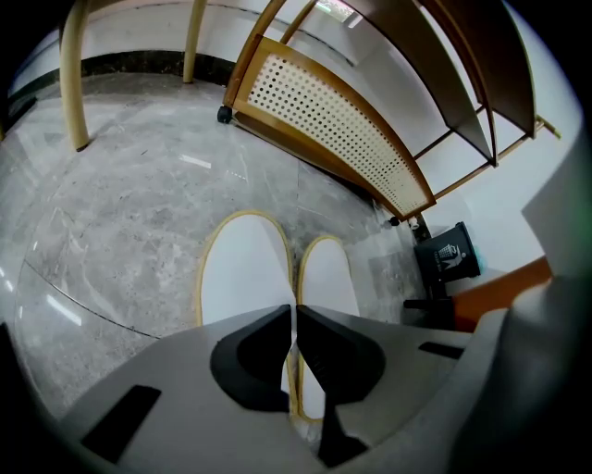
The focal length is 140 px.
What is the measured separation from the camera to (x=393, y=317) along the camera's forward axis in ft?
0.933

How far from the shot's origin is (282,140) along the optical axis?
0.909 ft

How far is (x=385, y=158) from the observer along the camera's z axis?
0.275m

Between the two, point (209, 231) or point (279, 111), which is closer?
point (209, 231)

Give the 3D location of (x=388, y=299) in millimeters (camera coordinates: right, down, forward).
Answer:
(235, 158, 296)

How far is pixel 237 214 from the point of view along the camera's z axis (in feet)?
0.588

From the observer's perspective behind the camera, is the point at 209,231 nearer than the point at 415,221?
Yes

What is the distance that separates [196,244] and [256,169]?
16.6 cm

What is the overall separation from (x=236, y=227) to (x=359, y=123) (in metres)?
0.301

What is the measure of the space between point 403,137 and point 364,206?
1.384ft

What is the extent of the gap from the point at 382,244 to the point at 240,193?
16.05 inches

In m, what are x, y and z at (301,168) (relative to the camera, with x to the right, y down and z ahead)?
(0.015, -0.160, 0.308)

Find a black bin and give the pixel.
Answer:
(448, 255)

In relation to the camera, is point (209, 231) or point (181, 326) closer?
point (181, 326)

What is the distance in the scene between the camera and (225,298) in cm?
13.8

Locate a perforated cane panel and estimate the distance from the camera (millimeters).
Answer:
[334, 120], 224 millimeters

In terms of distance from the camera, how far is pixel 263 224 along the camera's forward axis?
18.9cm

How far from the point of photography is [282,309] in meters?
0.096

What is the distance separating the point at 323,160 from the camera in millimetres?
307
